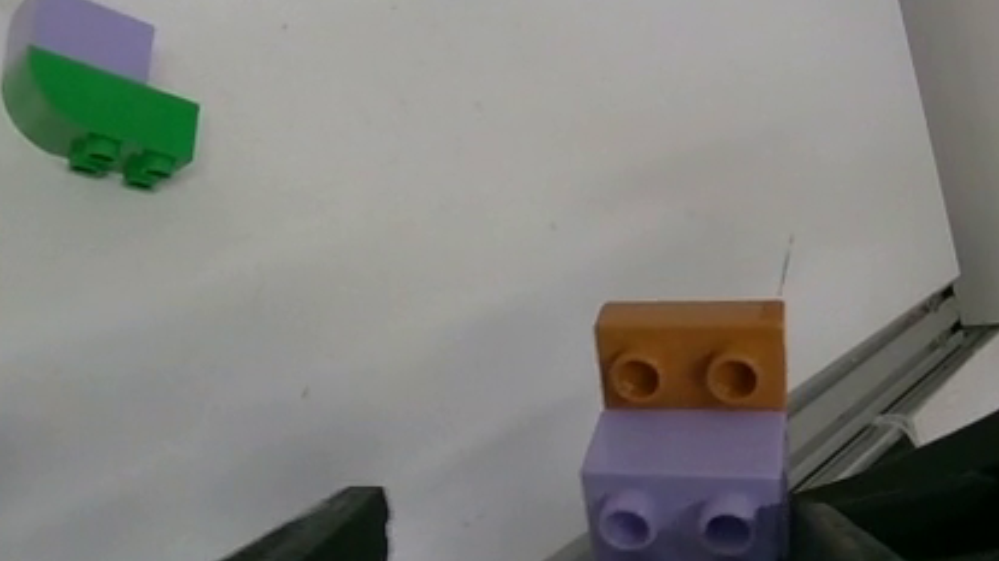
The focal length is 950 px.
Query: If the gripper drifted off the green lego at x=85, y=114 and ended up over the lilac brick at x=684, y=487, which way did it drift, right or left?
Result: right
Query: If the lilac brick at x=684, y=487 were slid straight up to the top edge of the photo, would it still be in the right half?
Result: yes
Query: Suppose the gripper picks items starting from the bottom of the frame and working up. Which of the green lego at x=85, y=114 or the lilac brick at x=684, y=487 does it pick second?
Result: the green lego
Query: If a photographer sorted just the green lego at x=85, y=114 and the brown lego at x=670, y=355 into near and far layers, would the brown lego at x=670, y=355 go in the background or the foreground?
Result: the foreground
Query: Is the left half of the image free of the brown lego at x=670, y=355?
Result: yes
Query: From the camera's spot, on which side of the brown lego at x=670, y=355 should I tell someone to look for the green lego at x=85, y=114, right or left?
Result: left
